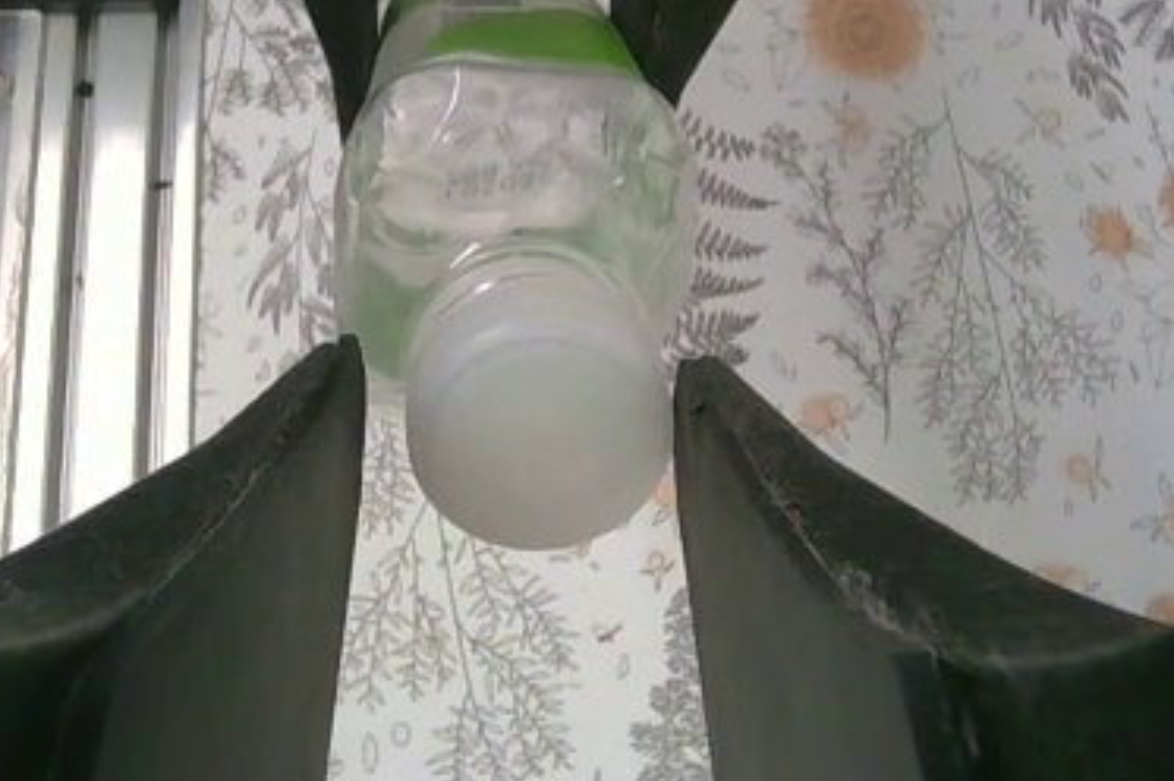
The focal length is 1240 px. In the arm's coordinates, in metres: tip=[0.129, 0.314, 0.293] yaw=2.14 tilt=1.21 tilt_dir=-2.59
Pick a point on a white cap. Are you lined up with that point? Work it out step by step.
White cap: at (533, 433)
Going straight down, the gripper lands at: (517, 380)
Error right in the picture ≈ 0.002 m
Error up in the picture ≈ -0.006 m
Picture right, in the arm's axes = (cos(yaw), sin(yaw)) = (cos(2.14), sin(2.14)) = (-0.539, 0.842)
Picture up, in the arm's axes = (-sin(yaw), cos(yaw)) = (-0.842, -0.539)
Move = error right × picture right + error up × picture up = 0.002 × (-0.539, 0.842) + (-0.006) × (-0.842, -0.539) = (0.004, 0.005) m
Goal = tip + move = (0.129, 0.314) + (0.004, 0.005) = (0.133, 0.319) m
Length of the move = √(0.004² + 0.005²) = 0.006 m
Lined up (within 0.02 m)? 0.006 < 0.02, so yes
